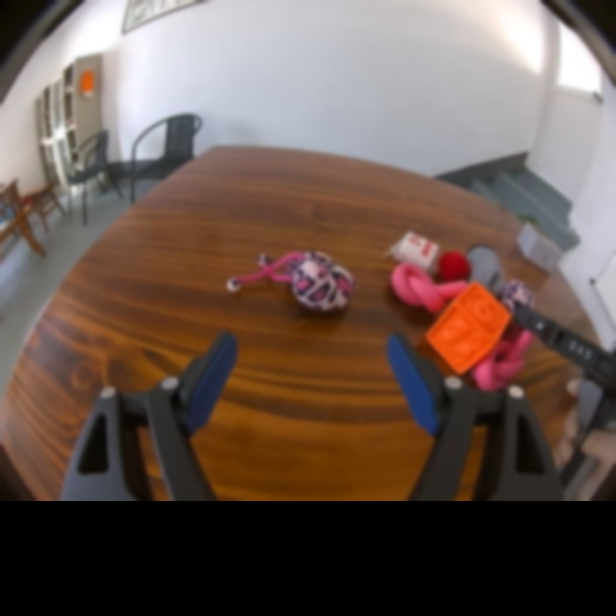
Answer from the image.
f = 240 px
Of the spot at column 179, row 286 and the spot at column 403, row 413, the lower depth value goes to the spot at column 403, row 413.
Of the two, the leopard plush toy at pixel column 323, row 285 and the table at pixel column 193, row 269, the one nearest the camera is the leopard plush toy.
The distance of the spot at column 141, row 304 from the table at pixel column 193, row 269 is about 7 centimetres.
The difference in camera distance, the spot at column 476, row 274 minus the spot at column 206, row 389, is 14 centimetres.
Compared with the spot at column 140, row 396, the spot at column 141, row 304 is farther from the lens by 12 centimetres.
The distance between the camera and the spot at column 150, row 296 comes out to 19 centimetres.
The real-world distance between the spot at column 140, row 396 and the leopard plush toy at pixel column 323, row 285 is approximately 14 centimetres.
